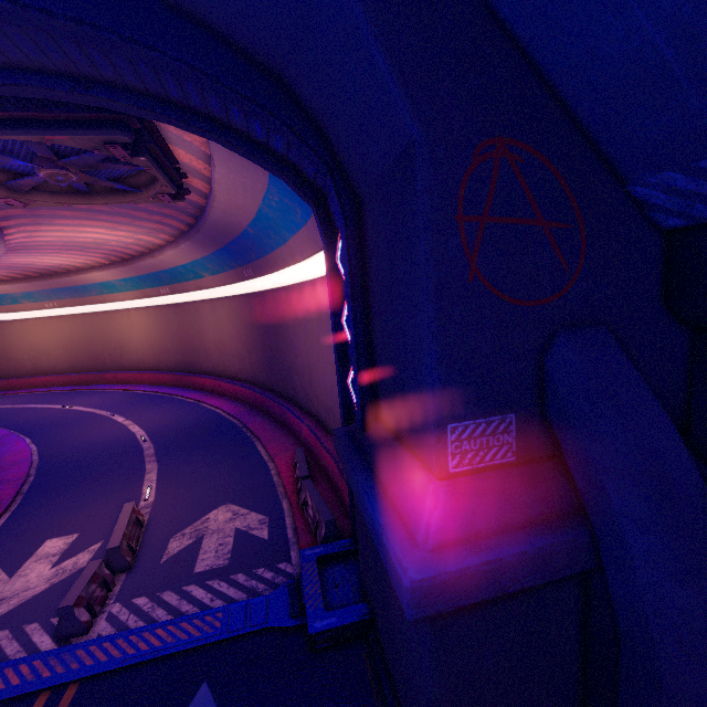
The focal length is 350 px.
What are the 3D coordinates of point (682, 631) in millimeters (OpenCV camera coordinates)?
(2983, 2522, 3209)

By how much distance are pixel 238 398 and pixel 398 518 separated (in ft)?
77.3

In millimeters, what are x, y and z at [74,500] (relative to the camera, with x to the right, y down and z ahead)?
(-11004, 5818, 13945)

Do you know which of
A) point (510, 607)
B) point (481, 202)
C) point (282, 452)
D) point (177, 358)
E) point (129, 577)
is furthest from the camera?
point (177, 358)

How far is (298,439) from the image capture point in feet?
57.7

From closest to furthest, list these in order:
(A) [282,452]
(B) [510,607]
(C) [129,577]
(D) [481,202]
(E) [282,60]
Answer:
(D) [481,202] → (B) [510,607] → (E) [282,60] → (C) [129,577] → (A) [282,452]

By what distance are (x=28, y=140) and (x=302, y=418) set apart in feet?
42.6

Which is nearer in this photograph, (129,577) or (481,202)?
(481,202)

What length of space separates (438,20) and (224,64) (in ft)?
11.5

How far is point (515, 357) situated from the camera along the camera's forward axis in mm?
4199

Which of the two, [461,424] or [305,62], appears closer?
[461,424]

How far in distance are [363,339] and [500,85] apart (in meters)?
3.97

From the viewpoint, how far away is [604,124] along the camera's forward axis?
3.78 meters

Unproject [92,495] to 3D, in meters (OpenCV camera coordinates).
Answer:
(-10.54, 5.73, 14.26)

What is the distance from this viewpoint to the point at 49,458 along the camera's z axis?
18.5 meters

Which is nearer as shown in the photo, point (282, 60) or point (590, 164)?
point (590, 164)

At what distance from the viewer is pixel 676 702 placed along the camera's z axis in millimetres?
3250

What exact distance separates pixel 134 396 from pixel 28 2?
104 ft

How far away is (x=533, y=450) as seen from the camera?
14.6 feet

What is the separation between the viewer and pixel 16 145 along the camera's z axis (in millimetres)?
8977

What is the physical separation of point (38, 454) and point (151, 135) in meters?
19.0

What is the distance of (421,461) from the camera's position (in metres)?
4.65

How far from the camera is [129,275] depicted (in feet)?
102
